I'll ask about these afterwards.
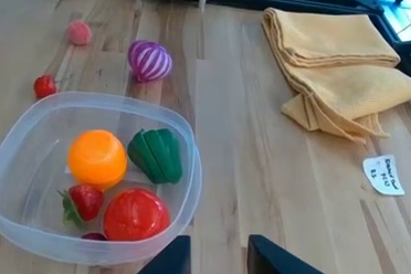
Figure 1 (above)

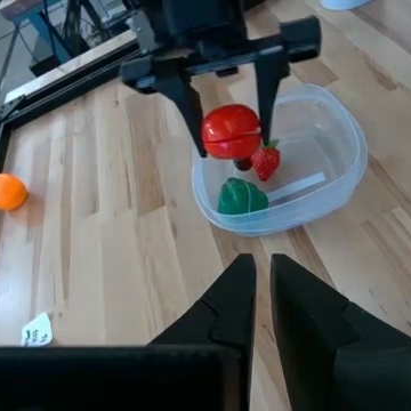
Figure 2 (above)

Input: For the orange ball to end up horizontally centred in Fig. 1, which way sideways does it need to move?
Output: Right
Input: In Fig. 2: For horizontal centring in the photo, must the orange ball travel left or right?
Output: Right
